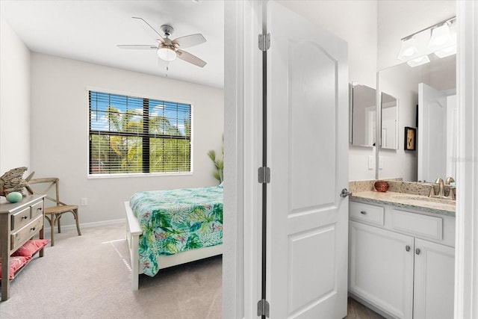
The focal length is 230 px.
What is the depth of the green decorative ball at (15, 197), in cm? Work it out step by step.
Endpoints: (6, 197), (22, 197)
True size ≈ 16.0 cm
Apparent size = 22 - 6 = 16 px
Distance = focal length * true size / apparent size = 230 * 16.0 / 16 = 230.0 cm
